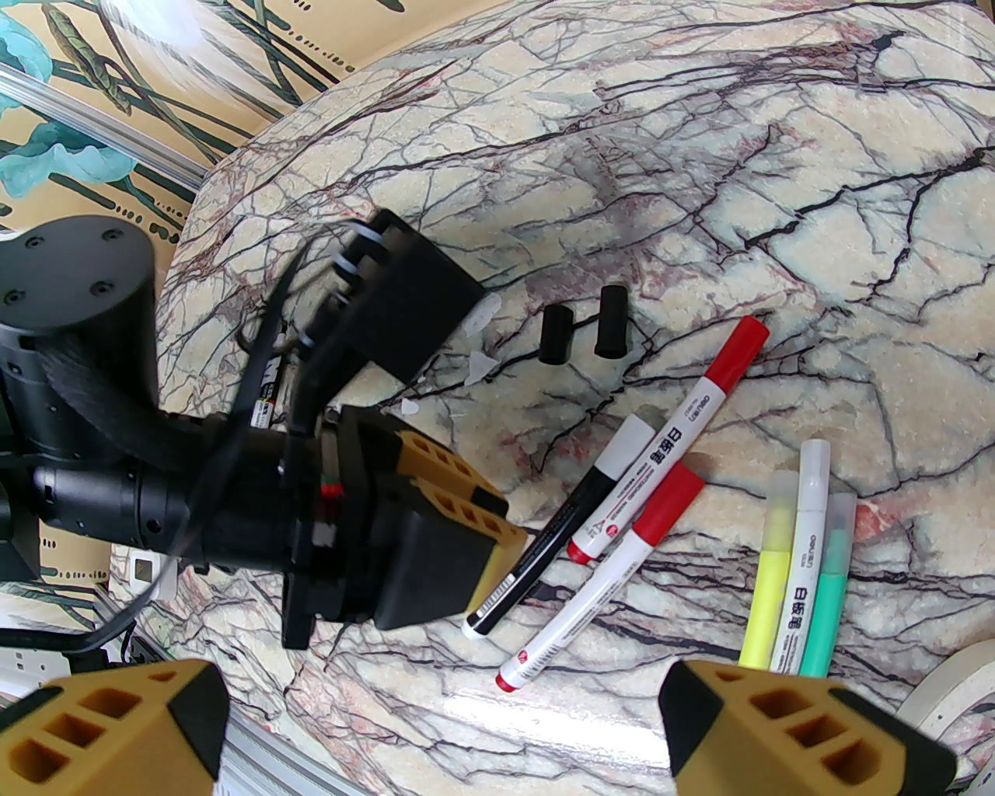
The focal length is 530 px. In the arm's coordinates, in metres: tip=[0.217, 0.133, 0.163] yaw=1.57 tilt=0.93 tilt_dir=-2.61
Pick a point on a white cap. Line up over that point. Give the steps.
White cap: pixel (633, 435)
Going straight down, the gripper lands at: (654, 588)
Offset right in the picture ~ -0.004 m
Offset up in the picture ~ 0.074 m
Picture right, in the arm's axes = (cos(yaw), sin(yaw)) = (cos(1.57), sin(1.57)) = (0.001, 1.000)
Picture up, in the arm's axes = (-sin(yaw), cos(yaw)) = (-1.000, 0.001)
Move = offset right * picture right + offset up * picture up = -0.004 * (0.001, 1.000) + 0.074 * (-1.000, 0.001) = (-0.074, -0.004) m
New position = tip + move = (0.217, 0.133) + (-0.074, -0.004) = (0.143, 0.129) m
Distance to move = sqrt((-0.074)**2 + (-0.004)**2) = 0.074 m
Lined up to begin with (within 0.02 m)? 0.074 >= 0.02, so no
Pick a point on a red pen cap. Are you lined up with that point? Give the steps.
Red pen cap: pixel (679, 490)
Going straight down, the gripper lands at: (654, 588)
Offset right in the picture ~ 0.016 m
Offset up in the picture ~ 0.045 m
Picture right, in the arm's axes = (cos(yaw), sin(yaw)) = (cos(1.57), sin(1.57)) = (0.001, 1.000)
Picture up, in the arm's axes = (-sin(yaw), cos(yaw)) = (-1.000, 0.001)
Move = offset right * picture right + offset up * picture up = 0.016 * (0.001, 1.000) + 0.045 * (-1.000, 0.001) = (-0.045, 0.016) m
New position = tip + move = (0.217, 0.133) + (-0.045, 0.016) = (0.172, 0.149) m
Distance to move = sqrt((-0.045)**2 + 0.016**2) = 0.048 m
Lined up (within 0.02 m)? 0.048 >= 0.02, so no
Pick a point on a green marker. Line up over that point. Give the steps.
Green marker: pixel (841, 512)
Going straight down, the gripper lands at: (654, 588)
Offset right in the picture ~ 0.093 m
Offset up in the picture ~ 0.024 m
Picture right, in the arm's axes = (cos(yaw), sin(yaw)) = (cos(1.57), sin(1.57)) = (0.001, 1.000)
Picture up, in the arm's axes = (-sin(yaw), cos(yaw)) = (-1.000, 0.001)
Move = offset right * picture right + offset up * picture up = 0.093 * (0.001, 1.000) + 0.024 * (-1.000, 0.001) = (-0.024, 0.093) m
New position = tip + move = (0.217, 0.133) + (-0.024, 0.093) = (0.193, 0.226) m
Distance to move = sqrt((-0.024)**2 + 0.093**2) = 0.096 m
Lined up to begin with (within 0.02 m)? 0.096 >= 0.02, so no
